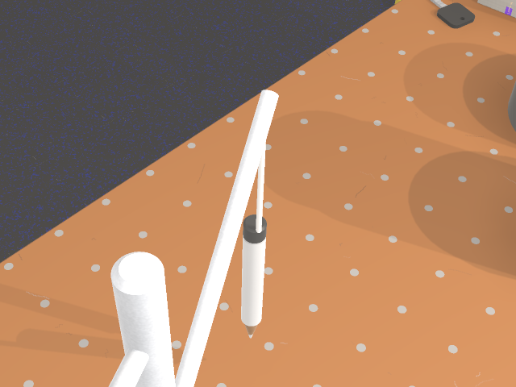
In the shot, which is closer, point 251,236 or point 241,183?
point 241,183

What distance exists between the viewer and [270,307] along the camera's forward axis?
477 mm

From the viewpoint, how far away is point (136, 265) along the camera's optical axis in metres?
0.196

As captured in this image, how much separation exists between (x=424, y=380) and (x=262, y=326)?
0.304 ft

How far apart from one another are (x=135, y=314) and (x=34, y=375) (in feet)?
0.889

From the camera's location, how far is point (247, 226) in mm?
359

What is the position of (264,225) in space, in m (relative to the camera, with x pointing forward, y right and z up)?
(0.360, 0.003, -0.014)

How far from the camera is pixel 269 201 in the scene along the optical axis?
0.529m

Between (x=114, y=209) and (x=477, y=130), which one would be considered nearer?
(x=114, y=209)

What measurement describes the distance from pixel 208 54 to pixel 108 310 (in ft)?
4.228

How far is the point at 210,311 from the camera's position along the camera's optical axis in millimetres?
285

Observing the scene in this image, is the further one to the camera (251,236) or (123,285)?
(251,236)

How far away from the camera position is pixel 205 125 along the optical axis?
1.578 meters

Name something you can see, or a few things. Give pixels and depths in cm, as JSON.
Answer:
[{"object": "pen", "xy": [252, 272], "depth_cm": 38.0}]

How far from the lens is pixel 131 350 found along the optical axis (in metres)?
0.212

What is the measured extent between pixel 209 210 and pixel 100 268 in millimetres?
77

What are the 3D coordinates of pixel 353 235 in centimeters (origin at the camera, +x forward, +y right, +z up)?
(51.4, 5.9, -2.5)

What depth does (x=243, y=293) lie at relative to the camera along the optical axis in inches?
15.59
